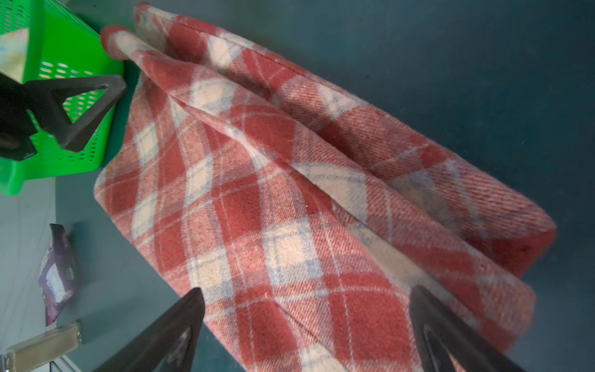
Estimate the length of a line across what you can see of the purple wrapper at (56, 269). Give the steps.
True size ≈ 17.3 cm
Endpoints: (53, 224), (59, 314)
Size in the image = √((59 - 53)² + (314 - 224)²) = 90 px
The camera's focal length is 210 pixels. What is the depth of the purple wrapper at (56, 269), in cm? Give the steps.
Distance = focal length · true size / size in the image = 210 · 17.3 / 90 = 40.4 cm
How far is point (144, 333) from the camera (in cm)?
7.0
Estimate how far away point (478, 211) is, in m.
0.114
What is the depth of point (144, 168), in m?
0.263
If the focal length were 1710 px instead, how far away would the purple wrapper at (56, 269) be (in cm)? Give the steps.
Distance = focal length · true size / size in the image = 1710 · 17.3 / 90 = 328.7 cm
